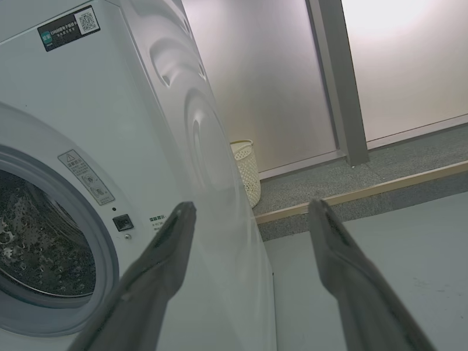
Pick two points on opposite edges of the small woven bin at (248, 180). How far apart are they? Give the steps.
True size ≈ 26.7 cm
Endpoints: (240, 141), (254, 206)
Size in pixels = sqrt((254 - 240)^2 + (206 - 141)^2) = 66 px
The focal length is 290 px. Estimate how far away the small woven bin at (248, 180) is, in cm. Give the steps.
Distance from the camera = focal length * true size / size in pixels = 290 * 26.7 / 66 = 117.3 cm
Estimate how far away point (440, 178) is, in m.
1.02
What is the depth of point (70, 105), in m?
0.33
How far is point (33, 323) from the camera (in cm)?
49.2
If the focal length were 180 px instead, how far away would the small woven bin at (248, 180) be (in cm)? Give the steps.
Distance from the camera = focal length * true size / size in pixels = 180 * 26.7 / 66 = 72.8 cm
